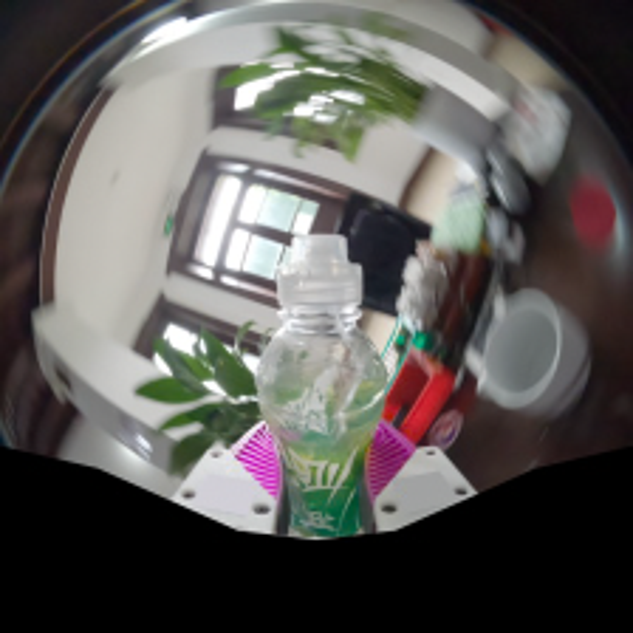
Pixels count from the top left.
Query: What's the depth to pixel (196, 148)?
A: 1.52 m
B: 2.61 m
Result: B: 2.61 m
Query: Can you tell me which is farther away, pixel (219, 224) or pixel (425, 416)?
A: pixel (425, 416)
B: pixel (219, 224)
Result: B: pixel (219, 224)
Query: Report the depth value at pixel (247, 309).
A: 3.44 m
B: 5.63 m
C: 2.11 m
D: 9.19 m
Result: A: 3.44 m
Query: So how far away from us is pixel (196, 413) in this picture?
A: 0.47 m
B: 0.85 m
Result: A: 0.47 m
Query: Report the depth value at pixel (179, 309).
A: 3.41 m
B: 7.19 m
C: 15.17 m
D: 32.01 m
Result: A: 3.41 m
Query: So how far away from us is pixel (447, 250) in this picture?
A: 0.23 m
B: 0.36 m
Result: B: 0.36 m
Query: Could you tell me how far apart pixel (447, 250) and pixel (425, 416) really are?
A: 0.39 m
B: 0.27 m
Result: B: 0.27 m
